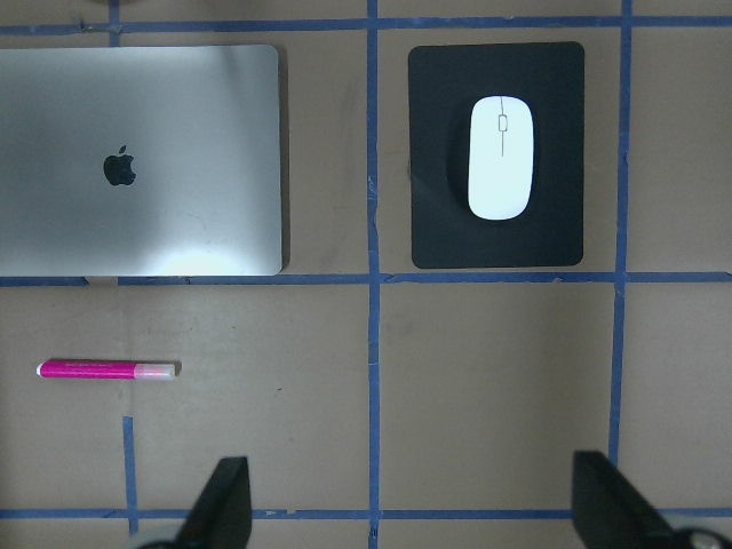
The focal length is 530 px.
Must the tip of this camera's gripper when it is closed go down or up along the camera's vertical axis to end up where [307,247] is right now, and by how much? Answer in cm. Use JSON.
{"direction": "up", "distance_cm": 8.4}

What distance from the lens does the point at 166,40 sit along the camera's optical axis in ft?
1.64

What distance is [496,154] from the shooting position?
1.590ft

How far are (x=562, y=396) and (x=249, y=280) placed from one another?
328 mm

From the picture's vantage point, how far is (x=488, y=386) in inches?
20.73

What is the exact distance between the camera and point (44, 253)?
20.18 inches

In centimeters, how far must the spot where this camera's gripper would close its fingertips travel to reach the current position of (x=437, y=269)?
36.7

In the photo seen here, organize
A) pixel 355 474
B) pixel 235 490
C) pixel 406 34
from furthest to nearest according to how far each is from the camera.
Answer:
pixel 355 474 > pixel 406 34 > pixel 235 490

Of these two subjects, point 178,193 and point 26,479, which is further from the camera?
point 26,479

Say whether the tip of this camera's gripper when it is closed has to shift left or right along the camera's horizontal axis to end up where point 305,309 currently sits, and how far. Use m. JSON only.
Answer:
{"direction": "left", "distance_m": 0.073}

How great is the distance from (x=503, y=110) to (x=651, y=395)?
31.4 centimetres

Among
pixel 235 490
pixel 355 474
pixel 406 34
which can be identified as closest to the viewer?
pixel 235 490

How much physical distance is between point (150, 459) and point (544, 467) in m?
0.40

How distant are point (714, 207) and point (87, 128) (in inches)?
23.70

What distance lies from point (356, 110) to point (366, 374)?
256 millimetres

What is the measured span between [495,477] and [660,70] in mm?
424

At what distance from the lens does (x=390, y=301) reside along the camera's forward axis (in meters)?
0.52

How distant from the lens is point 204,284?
0.52 meters

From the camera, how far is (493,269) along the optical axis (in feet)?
1.69

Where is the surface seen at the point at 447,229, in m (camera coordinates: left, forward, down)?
(-0.076, 0.513, -0.044)

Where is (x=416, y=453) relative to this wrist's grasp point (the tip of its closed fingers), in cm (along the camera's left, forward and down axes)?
(-3.7, 37.3, 12.2)

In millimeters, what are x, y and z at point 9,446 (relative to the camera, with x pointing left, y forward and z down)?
(365, 538, 175)

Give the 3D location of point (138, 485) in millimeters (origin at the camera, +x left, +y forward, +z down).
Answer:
(233, 540, 215)

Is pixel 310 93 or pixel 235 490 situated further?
pixel 310 93

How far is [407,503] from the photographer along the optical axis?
538 millimetres

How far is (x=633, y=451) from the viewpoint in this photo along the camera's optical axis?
53.1cm
